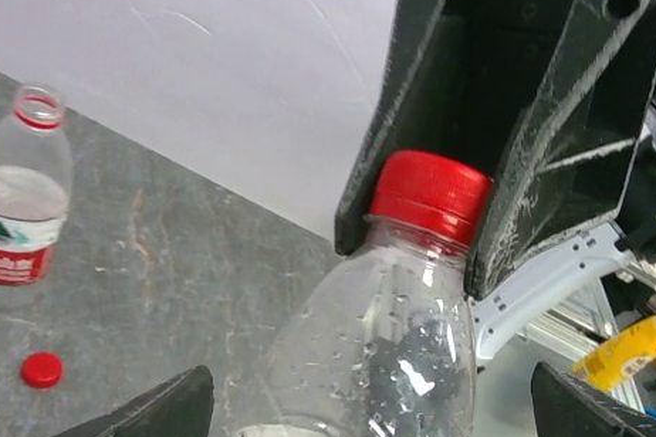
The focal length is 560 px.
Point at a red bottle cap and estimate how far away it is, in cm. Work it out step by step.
Position in the image: (41, 371)
Opposite edges: (41, 352), (41, 388)
Size in pixels = 388 - 352 = 36 px
Actual size ≈ 3.2 cm
Distance = focal length × actual size / size in pixels = 560 × 3.2 / 36 = 49.8 cm
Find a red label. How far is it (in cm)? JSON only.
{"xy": [0, 267], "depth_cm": 46.0}
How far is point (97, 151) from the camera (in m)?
0.695
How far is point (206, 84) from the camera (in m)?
0.732
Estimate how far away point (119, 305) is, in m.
0.576
